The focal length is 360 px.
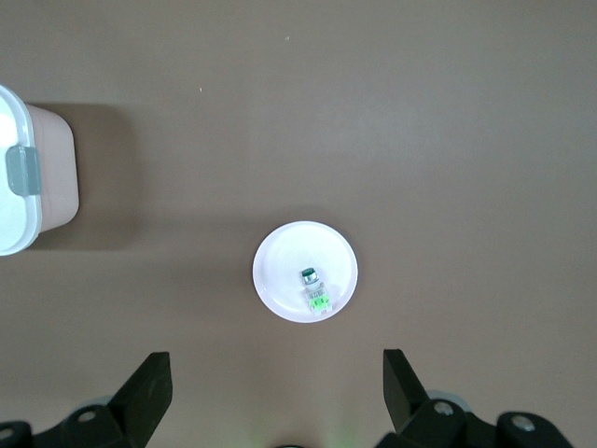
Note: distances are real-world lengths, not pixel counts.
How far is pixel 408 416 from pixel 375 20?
24.34 inches

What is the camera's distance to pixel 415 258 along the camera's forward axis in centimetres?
64.4

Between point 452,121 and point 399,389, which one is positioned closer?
point 399,389

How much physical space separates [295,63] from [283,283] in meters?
0.38

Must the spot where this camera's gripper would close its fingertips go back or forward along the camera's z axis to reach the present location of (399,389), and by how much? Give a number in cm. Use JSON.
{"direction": "back", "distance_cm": 4.0}

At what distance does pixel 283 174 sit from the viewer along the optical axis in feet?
2.06

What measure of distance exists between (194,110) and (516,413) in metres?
0.62

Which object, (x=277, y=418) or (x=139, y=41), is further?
(x=277, y=418)

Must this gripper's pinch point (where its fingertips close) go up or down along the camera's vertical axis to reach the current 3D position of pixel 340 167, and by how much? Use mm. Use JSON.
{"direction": "up", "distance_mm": 160}

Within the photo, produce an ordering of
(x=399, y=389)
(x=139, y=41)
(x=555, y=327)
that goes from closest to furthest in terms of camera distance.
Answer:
(x=399, y=389) → (x=139, y=41) → (x=555, y=327)

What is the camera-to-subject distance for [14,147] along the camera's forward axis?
1.560 ft

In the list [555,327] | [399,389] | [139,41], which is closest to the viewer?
[399,389]

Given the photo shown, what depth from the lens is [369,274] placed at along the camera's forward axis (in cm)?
65.1

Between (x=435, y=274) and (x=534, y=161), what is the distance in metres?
0.26

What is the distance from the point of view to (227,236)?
649 millimetres

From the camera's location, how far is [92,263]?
2.181 ft

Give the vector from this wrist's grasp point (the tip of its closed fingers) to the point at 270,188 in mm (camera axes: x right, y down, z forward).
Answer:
(-41, -125, 468)

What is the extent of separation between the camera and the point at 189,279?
26.13 inches

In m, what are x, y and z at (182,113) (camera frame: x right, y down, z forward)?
(-0.203, -0.192, 0.616)

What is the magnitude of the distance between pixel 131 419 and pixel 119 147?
2.001 ft

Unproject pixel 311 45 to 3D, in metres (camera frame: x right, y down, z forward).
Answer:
(0.017, -0.297, 0.592)

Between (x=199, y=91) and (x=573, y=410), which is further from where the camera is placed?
(x=573, y=410)

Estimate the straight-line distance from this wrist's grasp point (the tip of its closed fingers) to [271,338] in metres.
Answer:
0.54

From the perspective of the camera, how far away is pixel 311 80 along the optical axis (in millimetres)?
601

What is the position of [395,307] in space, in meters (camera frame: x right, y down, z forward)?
(0.174, 0.150, 0.660)

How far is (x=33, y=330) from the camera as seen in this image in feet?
2.27

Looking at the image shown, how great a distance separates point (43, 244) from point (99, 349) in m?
0.23
